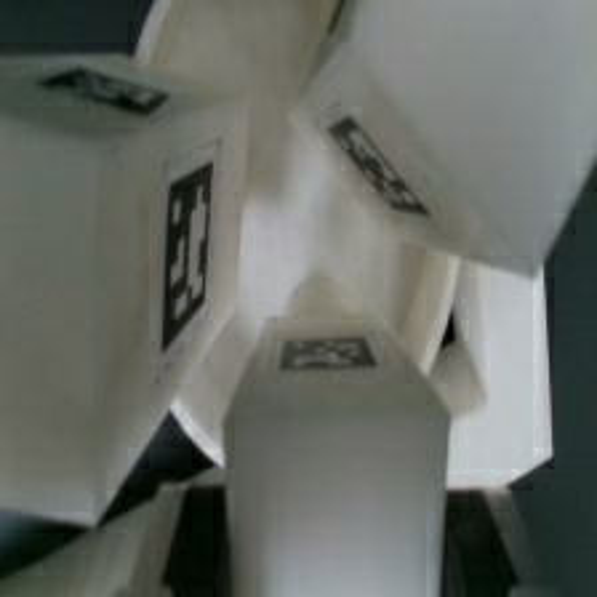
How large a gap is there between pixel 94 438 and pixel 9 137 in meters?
0.028

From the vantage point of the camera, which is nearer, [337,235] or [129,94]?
[129,94]

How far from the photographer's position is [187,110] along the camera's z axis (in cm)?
8.9

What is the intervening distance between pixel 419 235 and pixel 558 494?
0.129m

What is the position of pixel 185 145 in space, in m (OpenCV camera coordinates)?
(-0.024, -0.017, 0.087)

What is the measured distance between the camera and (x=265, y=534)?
0.225 feet

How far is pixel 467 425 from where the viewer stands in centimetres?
13.9

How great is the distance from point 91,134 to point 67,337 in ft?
0.057

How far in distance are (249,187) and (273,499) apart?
86 mm

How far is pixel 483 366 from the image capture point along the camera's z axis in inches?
5.41

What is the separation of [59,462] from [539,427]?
0.456 ft

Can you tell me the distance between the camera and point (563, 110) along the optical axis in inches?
2.32

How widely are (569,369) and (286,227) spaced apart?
0.389 feet

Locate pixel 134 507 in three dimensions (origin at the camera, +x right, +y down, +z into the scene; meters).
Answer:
(-0.068, 0.049, 0.171)

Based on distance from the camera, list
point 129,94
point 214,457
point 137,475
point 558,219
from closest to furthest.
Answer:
point 558,219, point 129,94, point 214,457, point 137,475

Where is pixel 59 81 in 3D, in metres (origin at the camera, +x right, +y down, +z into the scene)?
(-0.048, -0.024, 0.084)

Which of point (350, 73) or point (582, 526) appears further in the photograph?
point (582, 526)

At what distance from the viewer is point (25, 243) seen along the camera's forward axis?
0.061 metres

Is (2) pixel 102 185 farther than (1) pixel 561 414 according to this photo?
No

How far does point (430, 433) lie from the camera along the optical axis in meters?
0.067

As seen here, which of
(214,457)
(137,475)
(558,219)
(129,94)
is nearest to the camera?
(558,219)

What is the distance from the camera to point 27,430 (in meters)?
0.066

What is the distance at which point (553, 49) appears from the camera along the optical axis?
5.8cm
